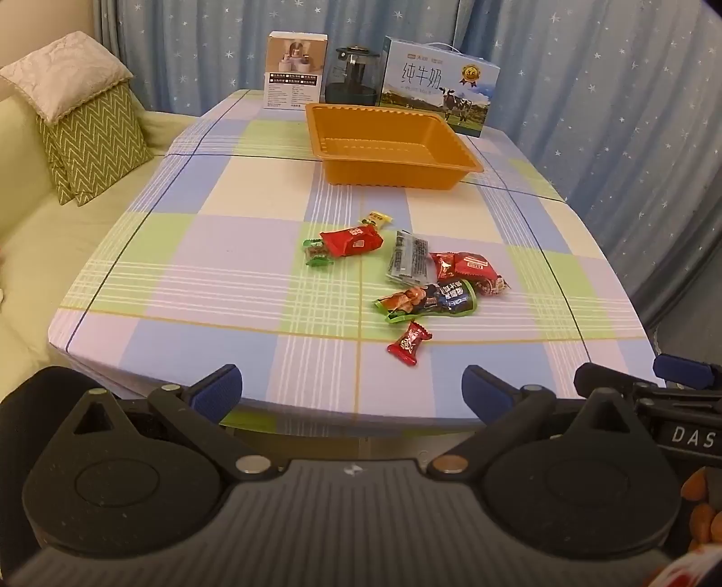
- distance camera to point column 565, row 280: 43.1 centimetres.
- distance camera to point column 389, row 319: 32.3 centimetres.
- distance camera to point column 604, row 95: 67.9 centimetres.
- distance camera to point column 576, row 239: 51.5 centimetres.
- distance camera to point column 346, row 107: 56.4 centimetres.
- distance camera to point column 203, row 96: 111.7 centimetres.
